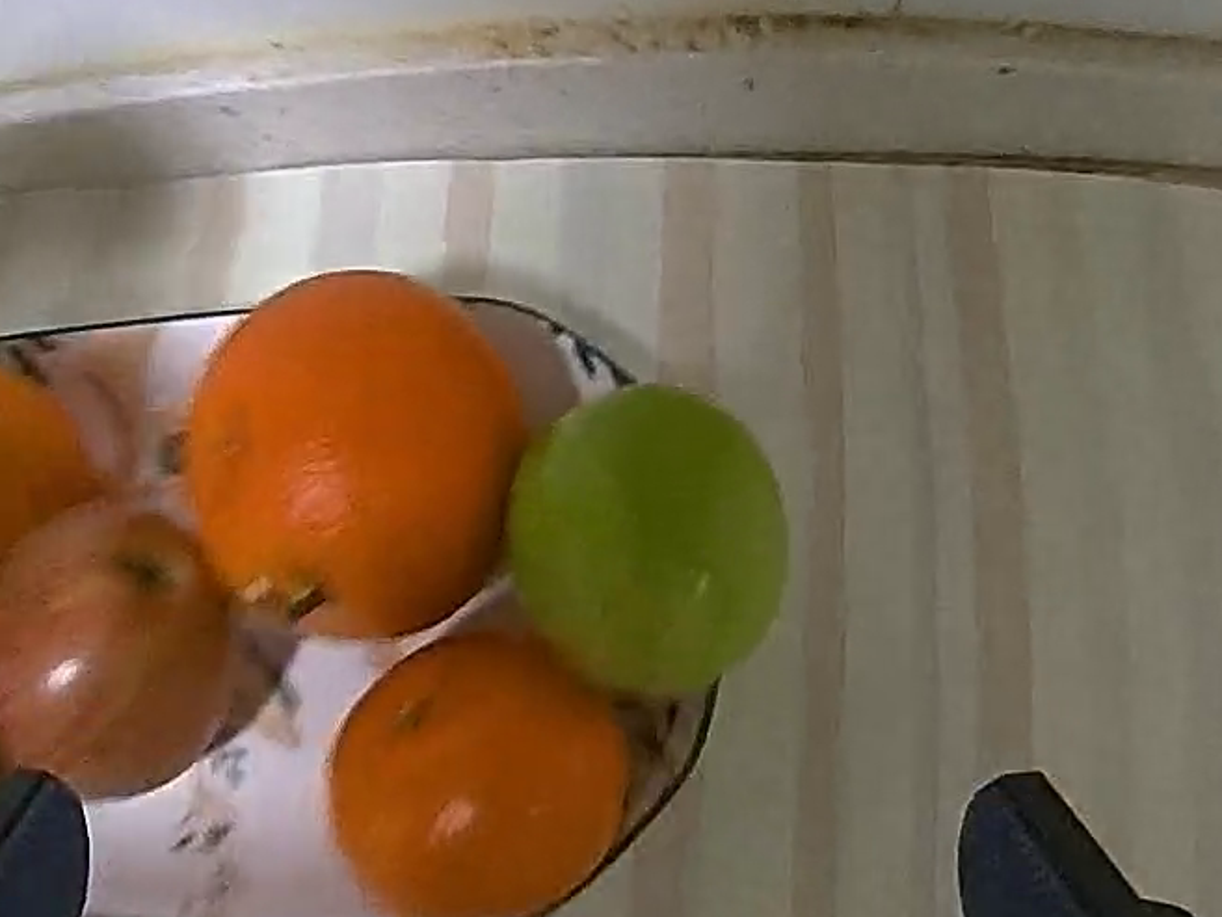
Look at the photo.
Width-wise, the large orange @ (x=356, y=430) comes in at 0.070 meters.
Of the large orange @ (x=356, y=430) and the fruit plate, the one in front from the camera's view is the large orange.
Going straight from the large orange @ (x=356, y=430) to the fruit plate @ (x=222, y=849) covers 0.115 meters.
